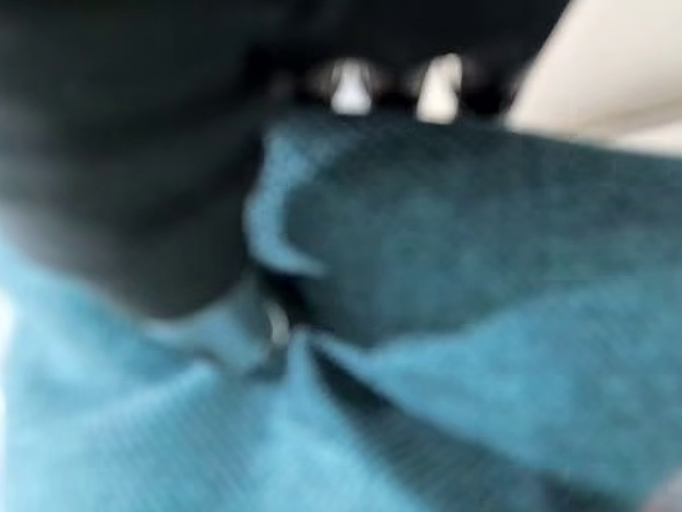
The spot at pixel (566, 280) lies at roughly 8 cm from the camera.
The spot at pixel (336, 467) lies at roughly 9 cm from the camera.
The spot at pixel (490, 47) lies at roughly 8 cm from the camera.
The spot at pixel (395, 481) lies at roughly 9 cm from the camera.
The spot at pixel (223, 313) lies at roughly 8 cm from the camera.
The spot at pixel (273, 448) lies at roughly 10 cm from the camera.
